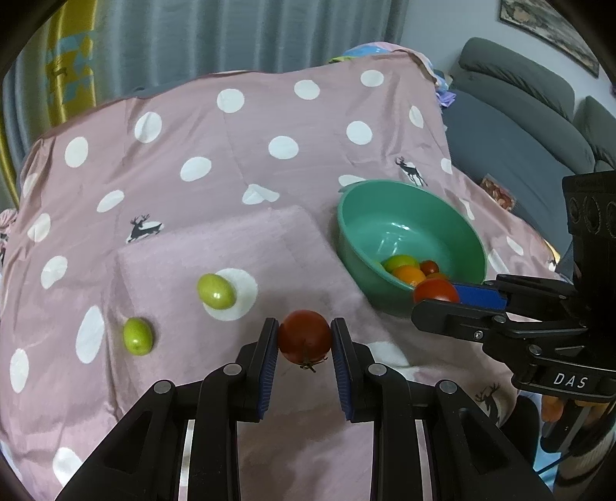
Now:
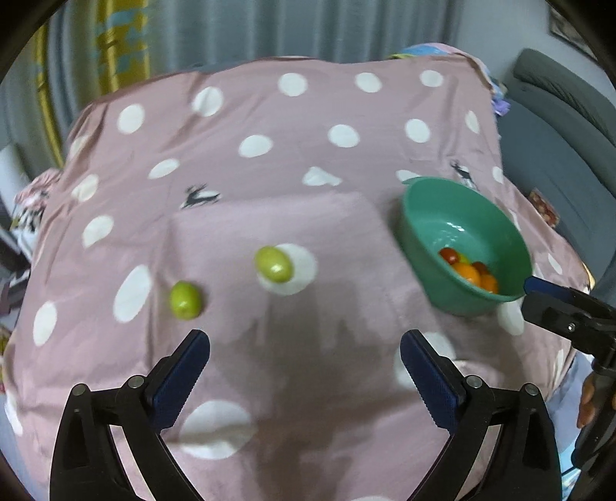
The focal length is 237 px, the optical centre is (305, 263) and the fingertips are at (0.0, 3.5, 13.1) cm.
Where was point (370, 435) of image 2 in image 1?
[341, 440]
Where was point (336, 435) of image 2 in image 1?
[308, 445]
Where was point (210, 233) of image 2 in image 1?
[154, 265]
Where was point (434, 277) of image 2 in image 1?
[375, 285]
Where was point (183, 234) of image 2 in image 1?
[130, 269]
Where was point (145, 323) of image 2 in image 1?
[104, 362]
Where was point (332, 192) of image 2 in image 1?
[271, 208]
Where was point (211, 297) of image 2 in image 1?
[161, 330]
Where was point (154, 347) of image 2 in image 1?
[116, 385]
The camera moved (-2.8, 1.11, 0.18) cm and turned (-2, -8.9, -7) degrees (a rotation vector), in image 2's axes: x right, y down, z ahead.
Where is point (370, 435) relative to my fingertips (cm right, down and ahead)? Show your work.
Match in image 1: (341, 440)
Lens distortion: too large to triangulate
Depth ≈ 14.6 cm
Right of the camera ≈ 5.2 cm
Down from the camera ≈ 13.6 cm
Offset = (right, down, depth) − fingertips = (5.2, 13.6, 14.6) − (0.0, 3.5, 13.1) = (5.2, 10.1, 1.5) cm
Between the fingers? no
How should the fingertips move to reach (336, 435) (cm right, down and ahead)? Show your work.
Match in image 1: (308, 445)
Lens distortion: too large to triangulate
Depth ≈ 14.6 cm
Right of the camera ≈ 2.4 cm
Down from the camera ≈ 13.3 cm
Offset = (right, down, depth) − fingertips = (2.4, 13.3, 14.6) − (0.0, 3.5, 13.1) = (2.4, 9.8, 1.5) cm
Between the fingers? no
